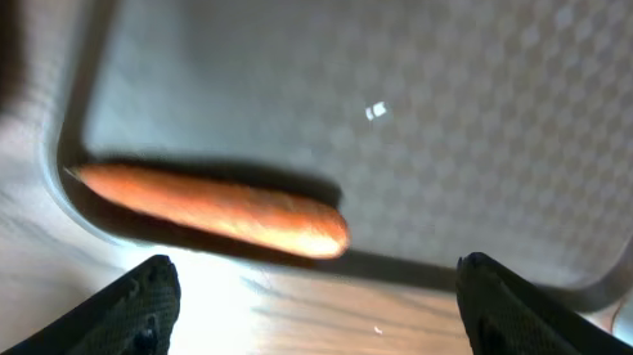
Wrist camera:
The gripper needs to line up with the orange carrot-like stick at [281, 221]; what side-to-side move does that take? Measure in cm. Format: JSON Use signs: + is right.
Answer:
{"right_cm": -1.6}
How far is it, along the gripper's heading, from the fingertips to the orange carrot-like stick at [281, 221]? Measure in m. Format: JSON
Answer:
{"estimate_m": 0.093}
